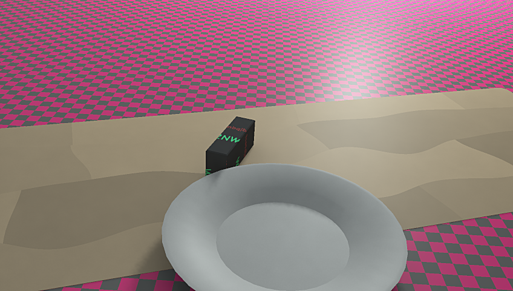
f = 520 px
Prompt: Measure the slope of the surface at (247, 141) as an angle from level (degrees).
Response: 90°.

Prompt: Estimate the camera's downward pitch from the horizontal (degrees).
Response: 30°.

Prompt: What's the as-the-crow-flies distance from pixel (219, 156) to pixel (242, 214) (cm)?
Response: 5 cm.

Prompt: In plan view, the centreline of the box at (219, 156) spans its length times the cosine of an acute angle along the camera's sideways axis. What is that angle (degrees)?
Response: 71°.

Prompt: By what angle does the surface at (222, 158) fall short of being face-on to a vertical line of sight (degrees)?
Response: 90°.

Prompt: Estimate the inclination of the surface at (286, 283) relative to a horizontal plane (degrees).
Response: 0°.

